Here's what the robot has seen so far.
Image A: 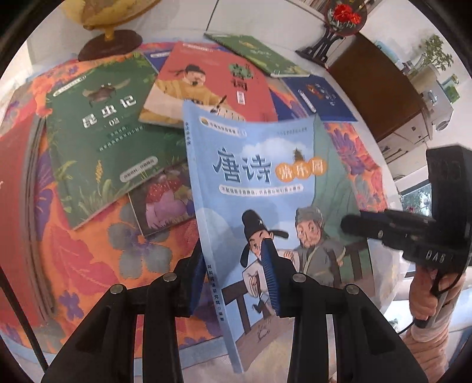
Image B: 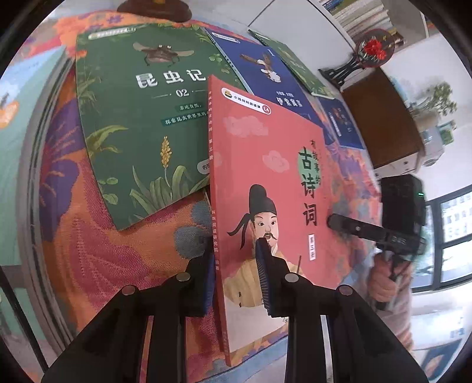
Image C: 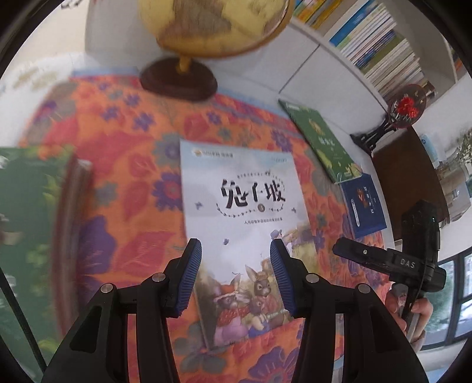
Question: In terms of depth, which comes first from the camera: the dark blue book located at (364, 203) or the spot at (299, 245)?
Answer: spot at (299, 245)

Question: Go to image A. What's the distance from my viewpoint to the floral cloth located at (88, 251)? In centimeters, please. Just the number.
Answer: 11.1

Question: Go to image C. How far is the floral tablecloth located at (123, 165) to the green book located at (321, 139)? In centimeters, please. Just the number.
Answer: 38.3

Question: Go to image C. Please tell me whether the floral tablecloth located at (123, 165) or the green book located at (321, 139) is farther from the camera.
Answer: green book

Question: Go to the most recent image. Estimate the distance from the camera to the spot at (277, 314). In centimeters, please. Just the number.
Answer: 16.6

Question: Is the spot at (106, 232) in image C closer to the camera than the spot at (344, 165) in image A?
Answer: yes

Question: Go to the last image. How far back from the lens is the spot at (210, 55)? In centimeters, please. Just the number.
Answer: 19.3

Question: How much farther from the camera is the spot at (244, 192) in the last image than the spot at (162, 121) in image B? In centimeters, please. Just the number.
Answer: 9.7

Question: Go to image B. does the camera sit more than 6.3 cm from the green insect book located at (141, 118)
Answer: yes

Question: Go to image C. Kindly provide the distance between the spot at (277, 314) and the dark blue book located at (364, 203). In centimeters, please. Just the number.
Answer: 33.0

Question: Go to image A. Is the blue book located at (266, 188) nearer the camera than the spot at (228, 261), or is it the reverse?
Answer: spot at (228, 261)

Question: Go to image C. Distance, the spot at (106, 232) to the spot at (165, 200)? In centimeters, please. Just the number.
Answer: 6.7

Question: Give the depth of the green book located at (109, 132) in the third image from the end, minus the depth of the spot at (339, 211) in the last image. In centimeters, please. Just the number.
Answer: -14.5

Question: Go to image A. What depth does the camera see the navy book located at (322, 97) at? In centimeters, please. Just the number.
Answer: 32.8

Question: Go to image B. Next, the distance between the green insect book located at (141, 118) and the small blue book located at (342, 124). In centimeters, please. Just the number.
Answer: 42.1

